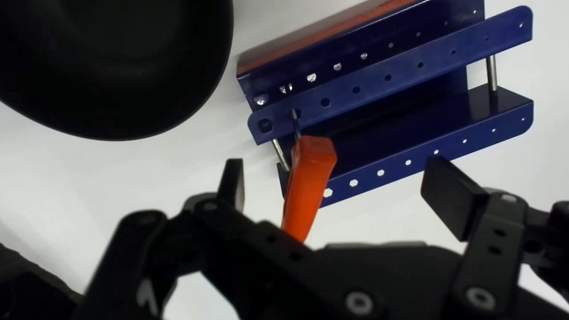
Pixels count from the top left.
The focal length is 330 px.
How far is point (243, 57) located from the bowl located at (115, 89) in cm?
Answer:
11.4
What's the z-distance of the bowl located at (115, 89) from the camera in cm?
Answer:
27.9
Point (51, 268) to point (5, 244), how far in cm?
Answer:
5.5
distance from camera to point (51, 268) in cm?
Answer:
39.3
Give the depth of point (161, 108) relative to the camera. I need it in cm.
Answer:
27.4
